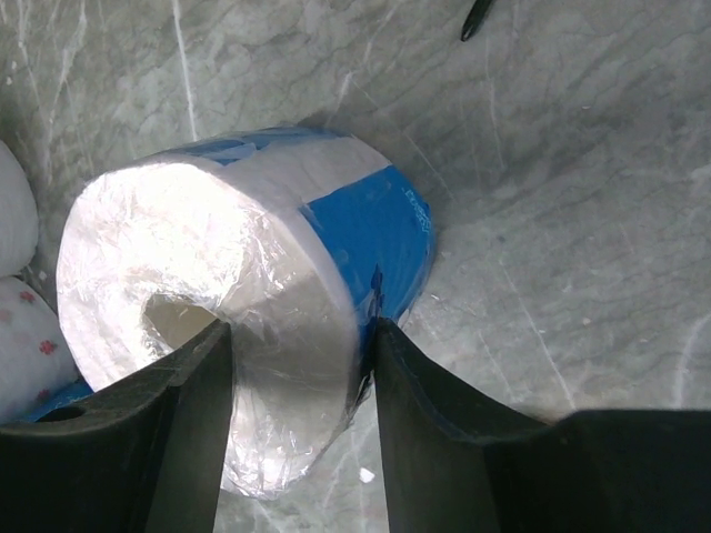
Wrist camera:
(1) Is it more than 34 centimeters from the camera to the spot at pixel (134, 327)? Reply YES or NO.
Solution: NO
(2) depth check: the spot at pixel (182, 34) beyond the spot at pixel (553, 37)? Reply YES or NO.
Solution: YES
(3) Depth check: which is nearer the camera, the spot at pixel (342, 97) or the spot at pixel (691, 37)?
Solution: the spot at pixel (691, 37)
